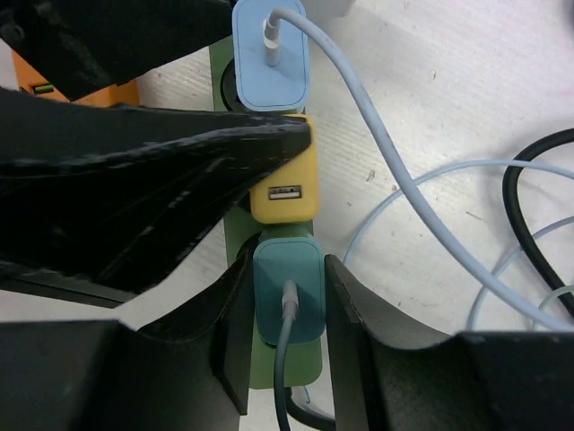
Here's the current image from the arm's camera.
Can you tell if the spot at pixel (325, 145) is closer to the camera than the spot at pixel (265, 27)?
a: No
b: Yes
a: No
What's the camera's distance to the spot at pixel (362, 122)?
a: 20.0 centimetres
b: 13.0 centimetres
a: 20.0 centimetres
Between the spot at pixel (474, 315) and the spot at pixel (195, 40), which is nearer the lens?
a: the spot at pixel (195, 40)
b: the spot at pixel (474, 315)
a: the spot at pixel (195, 40)
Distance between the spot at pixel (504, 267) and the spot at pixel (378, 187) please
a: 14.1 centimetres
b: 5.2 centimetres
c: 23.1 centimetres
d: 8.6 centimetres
d: 8.6 centimetres
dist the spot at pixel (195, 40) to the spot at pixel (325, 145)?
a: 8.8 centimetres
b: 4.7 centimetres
a: 8.8 centimetres
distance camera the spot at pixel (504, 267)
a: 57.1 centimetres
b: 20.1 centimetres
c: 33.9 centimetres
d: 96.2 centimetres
b: 20.1 centimetres
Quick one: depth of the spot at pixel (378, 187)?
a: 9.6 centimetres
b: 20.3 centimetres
b: 20.3 centimetres
